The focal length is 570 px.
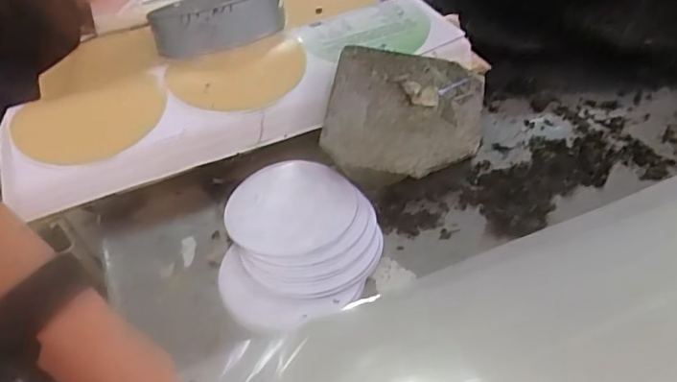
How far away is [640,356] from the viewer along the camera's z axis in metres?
0.397

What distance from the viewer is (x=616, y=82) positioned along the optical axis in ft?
2.082

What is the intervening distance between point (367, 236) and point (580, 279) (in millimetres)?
173

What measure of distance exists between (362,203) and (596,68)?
0.329 meters

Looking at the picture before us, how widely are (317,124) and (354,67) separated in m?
0.068

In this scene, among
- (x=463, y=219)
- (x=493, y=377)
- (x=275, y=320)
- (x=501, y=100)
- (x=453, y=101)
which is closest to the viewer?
(x=493, y=377)

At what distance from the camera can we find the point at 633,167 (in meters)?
0.539

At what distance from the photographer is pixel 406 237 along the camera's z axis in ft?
1.634

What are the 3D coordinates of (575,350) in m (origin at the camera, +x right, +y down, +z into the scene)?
(0.168, 0.113, 0.402)

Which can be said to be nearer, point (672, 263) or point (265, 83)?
point (672, 263)

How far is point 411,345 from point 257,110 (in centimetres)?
29.2

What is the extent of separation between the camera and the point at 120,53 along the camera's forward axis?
2.575 ft

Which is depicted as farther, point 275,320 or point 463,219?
point 463,219

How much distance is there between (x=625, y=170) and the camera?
1.764 ft

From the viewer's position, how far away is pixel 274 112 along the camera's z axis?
577 mm

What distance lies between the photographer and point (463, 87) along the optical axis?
57.4cm

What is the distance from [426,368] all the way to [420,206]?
161mm

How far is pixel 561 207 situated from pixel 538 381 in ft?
0.560

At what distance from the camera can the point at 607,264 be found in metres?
0.453

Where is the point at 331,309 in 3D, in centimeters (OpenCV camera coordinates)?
(-0.6, 9.3, 44.6)

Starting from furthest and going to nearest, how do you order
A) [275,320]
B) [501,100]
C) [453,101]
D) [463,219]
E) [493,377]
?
1. [501,100]
2. [453,101]
3. [463,219]
4. [275,320]
5. [493,377]

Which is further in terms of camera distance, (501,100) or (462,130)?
(501,100)

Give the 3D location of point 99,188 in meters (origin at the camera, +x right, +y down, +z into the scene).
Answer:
(-0.224, -0.002, 0.534)
